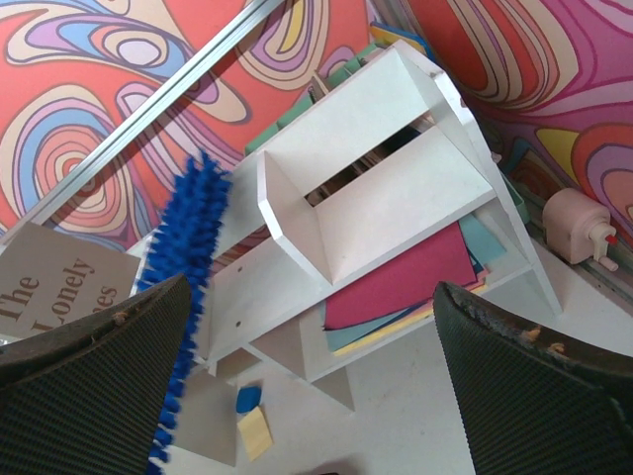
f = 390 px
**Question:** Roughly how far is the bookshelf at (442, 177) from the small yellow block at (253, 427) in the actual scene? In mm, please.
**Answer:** 535 mm

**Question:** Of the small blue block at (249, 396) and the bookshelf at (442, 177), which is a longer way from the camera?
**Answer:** the small blue block

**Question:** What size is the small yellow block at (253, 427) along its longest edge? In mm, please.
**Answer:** 74 mm

